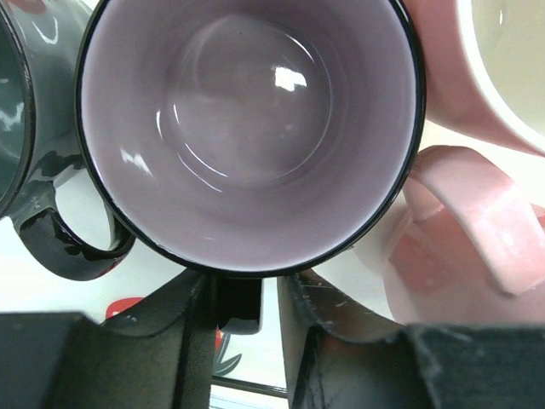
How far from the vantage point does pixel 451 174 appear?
0.10 m

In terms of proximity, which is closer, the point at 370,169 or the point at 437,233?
the point at 370,169

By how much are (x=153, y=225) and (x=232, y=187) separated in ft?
0.13

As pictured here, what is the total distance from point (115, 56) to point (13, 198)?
4.8 cm

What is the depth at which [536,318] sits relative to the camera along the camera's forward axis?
0.09m

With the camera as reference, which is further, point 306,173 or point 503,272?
point 306,173

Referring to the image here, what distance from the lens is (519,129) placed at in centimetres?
7.5

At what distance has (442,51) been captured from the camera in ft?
0.26

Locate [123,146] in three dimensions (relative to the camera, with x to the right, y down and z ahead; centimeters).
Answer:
(-4.5, -1.7, 10.6)

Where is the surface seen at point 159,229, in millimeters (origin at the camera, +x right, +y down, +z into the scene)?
(-32, 7, 103)

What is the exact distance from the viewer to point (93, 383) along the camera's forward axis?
0.04 meters

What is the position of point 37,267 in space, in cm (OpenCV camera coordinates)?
(-13.0, 3.5, 19.4)

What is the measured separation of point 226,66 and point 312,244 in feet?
0.23

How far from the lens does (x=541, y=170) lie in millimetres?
189

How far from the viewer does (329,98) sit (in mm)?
132

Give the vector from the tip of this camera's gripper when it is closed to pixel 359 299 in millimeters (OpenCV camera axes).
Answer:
(58, 34, 61)

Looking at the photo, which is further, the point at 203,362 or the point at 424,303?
the point at 424,303

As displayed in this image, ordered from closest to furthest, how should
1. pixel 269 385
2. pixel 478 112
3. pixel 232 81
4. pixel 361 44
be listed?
pixel 478 112, pixel 361 44, pixel 232 81, pixel 269 385

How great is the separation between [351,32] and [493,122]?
0.05 metres

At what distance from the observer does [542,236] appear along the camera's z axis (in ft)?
0.30

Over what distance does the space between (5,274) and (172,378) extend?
188 millimetres

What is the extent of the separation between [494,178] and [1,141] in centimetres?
20.3

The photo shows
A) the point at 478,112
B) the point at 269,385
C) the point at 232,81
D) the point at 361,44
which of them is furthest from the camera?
the point at 269,385

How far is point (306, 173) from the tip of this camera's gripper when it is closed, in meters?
0.04

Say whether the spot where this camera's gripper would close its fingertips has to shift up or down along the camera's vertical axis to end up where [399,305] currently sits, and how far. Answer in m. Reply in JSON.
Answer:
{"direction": "down", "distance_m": 0.022}

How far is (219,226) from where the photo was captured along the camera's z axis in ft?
0.38

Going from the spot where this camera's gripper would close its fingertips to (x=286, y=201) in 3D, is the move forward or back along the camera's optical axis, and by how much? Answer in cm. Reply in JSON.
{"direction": "back", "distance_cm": 2.2}
